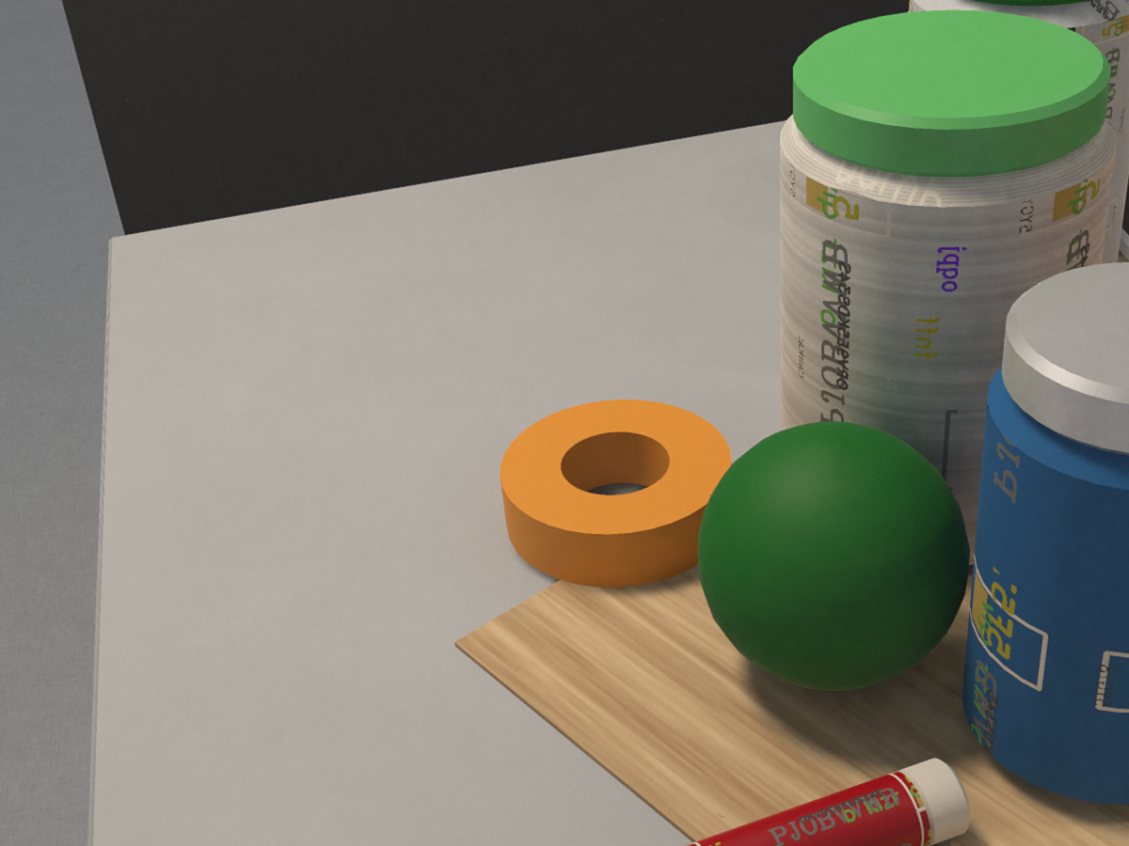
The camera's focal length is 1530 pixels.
Operator: What depth would a depth sensor at the camera report for the jar @ [931, 217], in meters? Return JSON.
Robot: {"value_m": 0.361}
Operator: depth from camera for the ball @ [833, 556]
Give it in meters. Return JSON.
Robot: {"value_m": 0.349}
Operator: Distance from the jar @ [931, 217] to the ball @ [833, 556], in meters? Return JSON.
Robot: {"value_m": 0.084}
Operator: Tell me the distance from the camera to the point at [888, 754]. Give it in meters. Return JSON.
Robot: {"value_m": 0.370}
Operator: Give the 3D distance separating the point at [971, 558] and the point at [888, 754]. Give it in meters. Return JSON.
Robot: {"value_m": 0.071}
Operator: For this image, determine the depth of the point at [971, 558]. Give it in meters. Return JSON.
Robot: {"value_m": 0.416}
